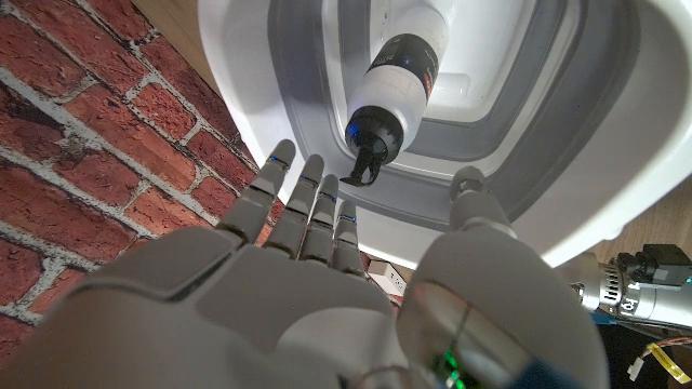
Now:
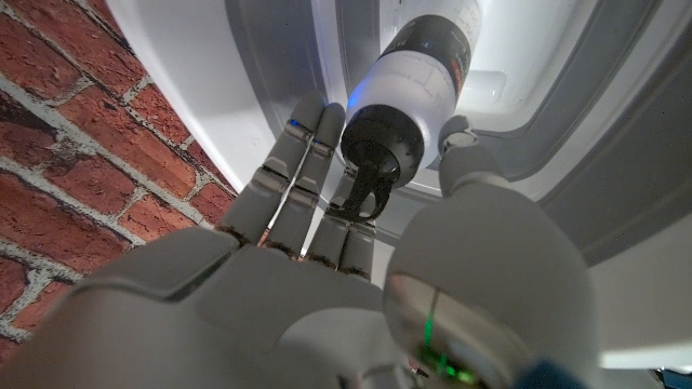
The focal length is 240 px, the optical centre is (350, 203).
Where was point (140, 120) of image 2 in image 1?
[141, 117]
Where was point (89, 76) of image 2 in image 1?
[93, 75]
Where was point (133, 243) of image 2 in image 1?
[139, 233]
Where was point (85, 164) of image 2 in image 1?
[92, 159]
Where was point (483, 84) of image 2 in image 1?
[453, 84]
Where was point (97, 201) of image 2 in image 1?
[104, 193]
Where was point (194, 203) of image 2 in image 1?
[194, 196]
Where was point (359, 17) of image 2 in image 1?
[355, 30]
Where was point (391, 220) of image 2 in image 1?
[383, 195]
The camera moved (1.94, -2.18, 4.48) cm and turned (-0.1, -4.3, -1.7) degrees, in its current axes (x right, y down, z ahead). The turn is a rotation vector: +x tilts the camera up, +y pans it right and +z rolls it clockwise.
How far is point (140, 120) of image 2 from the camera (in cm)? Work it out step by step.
In image 1: (141, 117)
Lens distortion: small
With the camera's turn undone = (141, 117) rotated by (0.1, 4.3, 1.7) degrees = (173, 116)
Disparity in x = 173 − 140 = 33 px
Pixels from centre = 173 − 350 = -177 px
Depth = (focal length × move right − pixels from centre × move ahead) ÷ disparity = (240 × 1.94 − (-177) × 4.48) ÷ 33 = (465.6 − (-792.96)) ÷ 33 = 1258.56 ÷ 33 = 38.1 cm
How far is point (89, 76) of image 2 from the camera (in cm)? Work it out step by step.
In image 1: (93, 75)
Lens distortion: small, but non-square pixels can throw off triangulation
Depth by eye ≈ 33.9 cm
